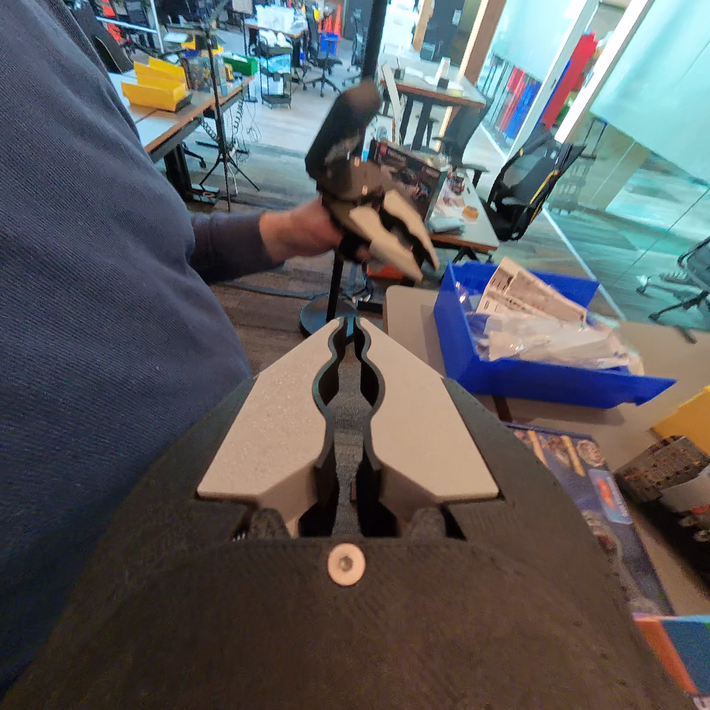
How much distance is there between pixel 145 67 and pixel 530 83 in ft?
16.379

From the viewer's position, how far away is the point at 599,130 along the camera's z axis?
3.105 metres

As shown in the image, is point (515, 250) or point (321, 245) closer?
point (321, 245)

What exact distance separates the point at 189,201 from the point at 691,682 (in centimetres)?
328.4

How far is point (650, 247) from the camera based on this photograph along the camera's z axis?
3538 millimetres

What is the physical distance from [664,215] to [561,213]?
1.196 meters

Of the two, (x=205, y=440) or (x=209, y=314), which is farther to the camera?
(x=209, y=314)

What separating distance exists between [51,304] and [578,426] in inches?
23.31

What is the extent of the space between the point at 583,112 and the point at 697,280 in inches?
82.04

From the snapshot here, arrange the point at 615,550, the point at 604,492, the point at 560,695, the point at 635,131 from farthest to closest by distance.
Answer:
the point at 635,131
the point at 604,492
the point at 615,550
the point at 560,695

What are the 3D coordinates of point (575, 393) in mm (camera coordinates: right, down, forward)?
(322, 55, 464)

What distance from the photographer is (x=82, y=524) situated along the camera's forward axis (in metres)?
0.152

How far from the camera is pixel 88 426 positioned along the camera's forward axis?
0.495 feet

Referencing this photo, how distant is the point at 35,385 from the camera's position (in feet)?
0.434

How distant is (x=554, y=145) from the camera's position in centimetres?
205.1

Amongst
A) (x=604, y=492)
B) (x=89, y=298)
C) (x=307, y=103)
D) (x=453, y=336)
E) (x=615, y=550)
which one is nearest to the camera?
(x=89, y=298)

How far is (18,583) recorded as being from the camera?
0.136m

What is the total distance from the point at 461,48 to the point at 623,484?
646.6 cm

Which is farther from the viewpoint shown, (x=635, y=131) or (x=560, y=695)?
(x=635, y=131)

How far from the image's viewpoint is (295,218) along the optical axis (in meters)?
0.372

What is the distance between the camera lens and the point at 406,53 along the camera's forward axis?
484.2cm

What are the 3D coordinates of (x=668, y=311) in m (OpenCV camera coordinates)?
(2.711, -0.386, 2.747)

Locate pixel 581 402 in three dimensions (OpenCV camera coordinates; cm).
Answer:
(34.6, 7.0, 48.5)
